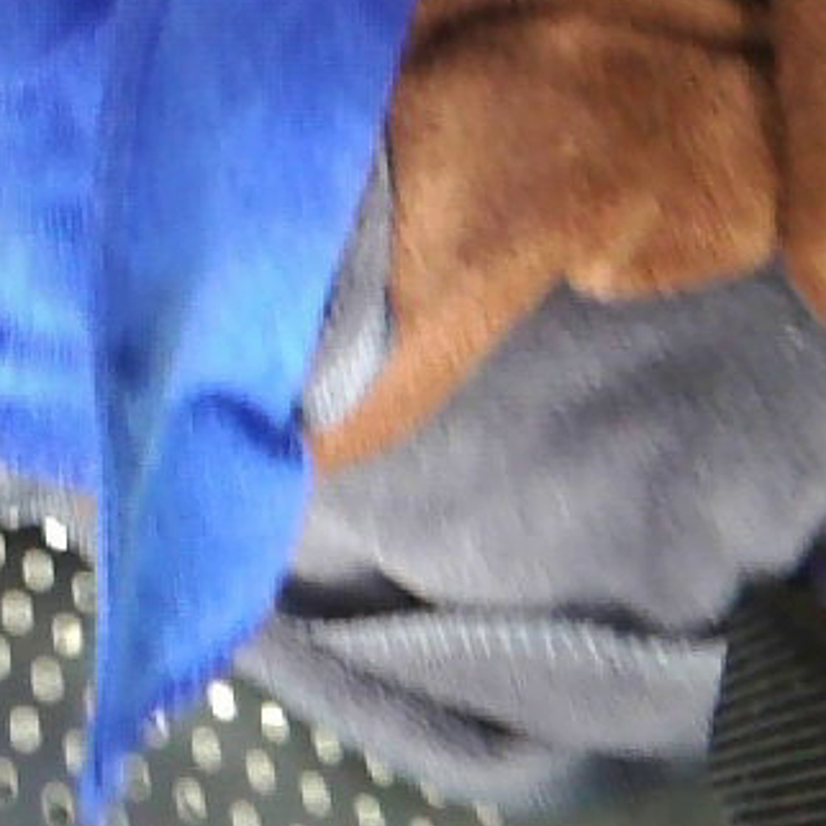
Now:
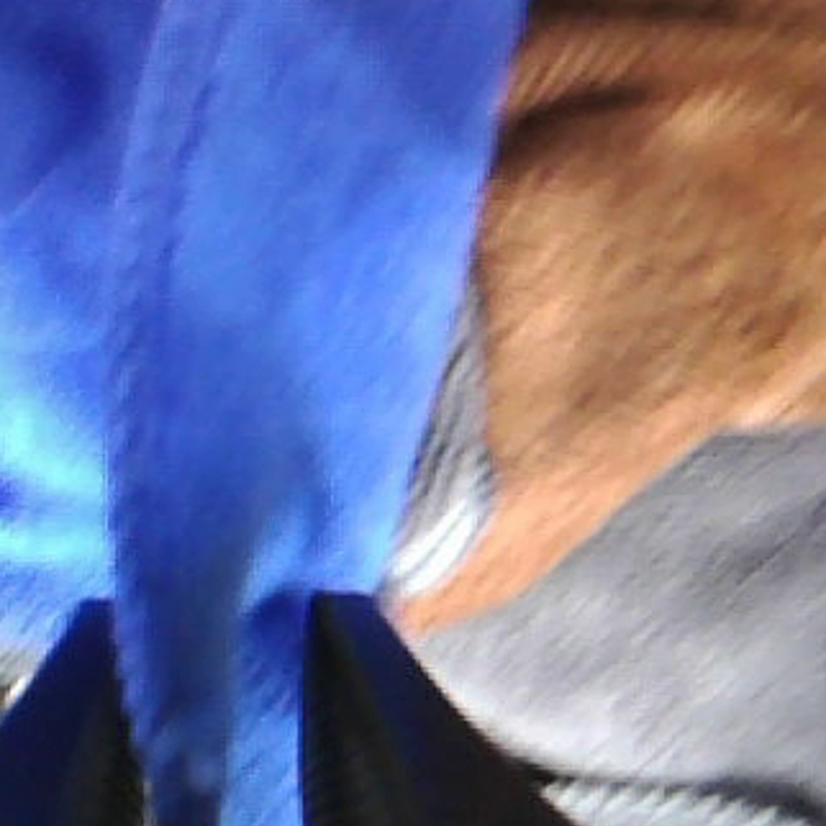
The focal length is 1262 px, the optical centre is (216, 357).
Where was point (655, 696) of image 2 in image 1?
[514, 530]
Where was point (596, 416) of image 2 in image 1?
[474, 268]
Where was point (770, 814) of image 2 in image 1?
[605, 632]
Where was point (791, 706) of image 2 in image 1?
[620, 533]
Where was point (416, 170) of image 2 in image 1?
[345, 26]
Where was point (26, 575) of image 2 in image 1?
[9, 409]
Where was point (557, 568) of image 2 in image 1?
[444, 416]
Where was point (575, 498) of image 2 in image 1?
[457, 335]
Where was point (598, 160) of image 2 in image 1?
[489, 62]
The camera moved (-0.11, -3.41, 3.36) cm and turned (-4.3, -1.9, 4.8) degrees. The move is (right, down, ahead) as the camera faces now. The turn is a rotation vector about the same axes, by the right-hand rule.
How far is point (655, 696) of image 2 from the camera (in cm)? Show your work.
In image 1: (514, 530)
Lens distortion: small
With the camera's turn undone = (514, 530) rotated by (4.3, 1.9, -4.8) degrees = (566, 408)
Shift in y = 408 − 696 = -288 px
Pixels from centre = 408 − 357 = 51 px
Depth = (focal length × move down − pixels from centre × move ahead) ÷ shift = (1262 × (-3.41) − 51 × 3.36) ÷ (-288) = (-4303.42 − 171.36) ÷ (-288) = -4474.78 ÷ (-288) = 15.5 cm
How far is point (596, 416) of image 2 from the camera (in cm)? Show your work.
In image 1: (474, 268)
Lens distortion: small
With the camera's turn undone = (474, 268) rotated by (4.3, 1.9, -4.8) degrees = (508, 148)
Shift in y = 148 − 416 = -268 px
Pixels from centre = 148 − 357 = -209 px
Depth = (focal length × move down − pixels from centre × move ahead) ÷ shift = (1262 × (-3.41) − (-209) × 3.36) ÷ (-268) = (-4303.42 − (-702.24)) ÷ (-268) = -3601.18 ÷ (-268) = 13.4 cm
